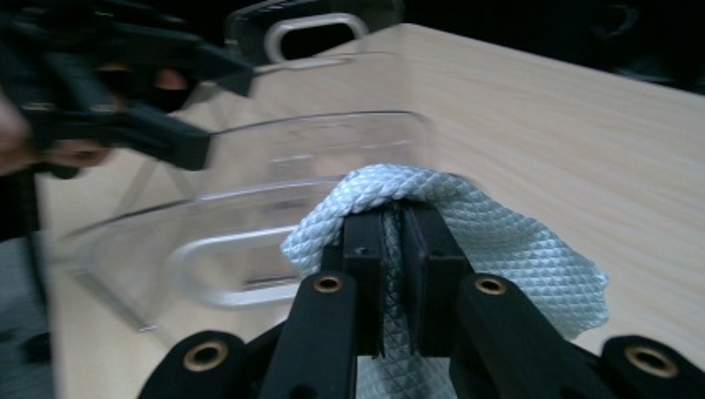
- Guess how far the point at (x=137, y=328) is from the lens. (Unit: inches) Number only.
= 10.0
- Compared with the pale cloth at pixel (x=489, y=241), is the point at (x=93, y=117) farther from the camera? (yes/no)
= yes
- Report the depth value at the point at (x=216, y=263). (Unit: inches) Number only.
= 11.4
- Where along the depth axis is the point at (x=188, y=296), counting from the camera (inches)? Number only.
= 10.6
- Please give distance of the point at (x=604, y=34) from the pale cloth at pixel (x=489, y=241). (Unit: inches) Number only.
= 72.1
